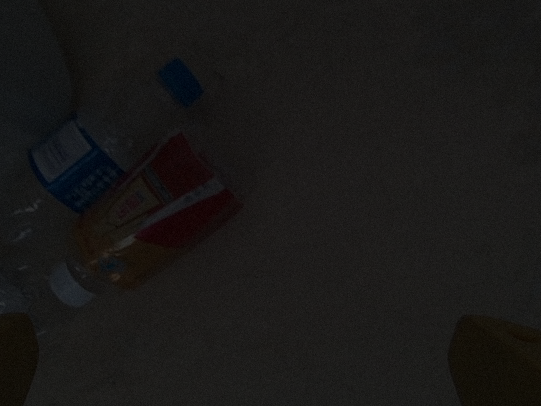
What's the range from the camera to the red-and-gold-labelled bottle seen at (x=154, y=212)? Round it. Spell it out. Nine inches.
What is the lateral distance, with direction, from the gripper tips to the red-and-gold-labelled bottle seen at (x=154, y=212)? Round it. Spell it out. Left two inches.
